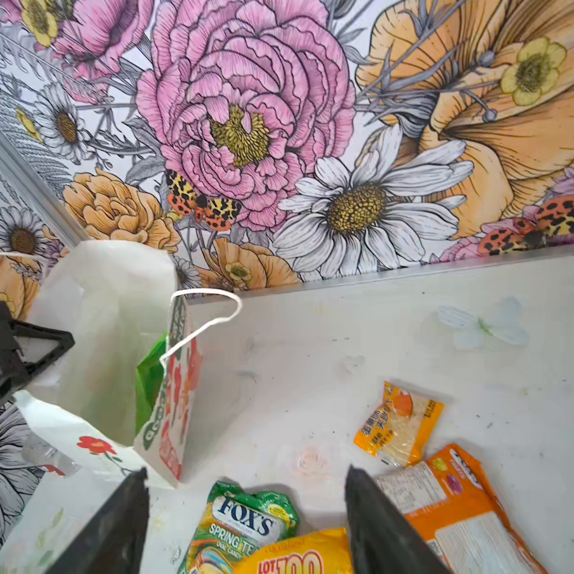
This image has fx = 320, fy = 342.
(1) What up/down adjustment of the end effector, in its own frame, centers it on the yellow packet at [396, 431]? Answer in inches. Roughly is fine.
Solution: Down 9 inches
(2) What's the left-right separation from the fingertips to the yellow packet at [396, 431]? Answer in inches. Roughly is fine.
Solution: Right 8 inches
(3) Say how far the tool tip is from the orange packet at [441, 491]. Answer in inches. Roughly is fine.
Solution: About 13 inches
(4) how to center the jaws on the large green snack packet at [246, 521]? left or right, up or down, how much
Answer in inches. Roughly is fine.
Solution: Right 0 inches, down 13 inches
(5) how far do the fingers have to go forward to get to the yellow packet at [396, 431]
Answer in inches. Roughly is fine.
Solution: About 9 inches
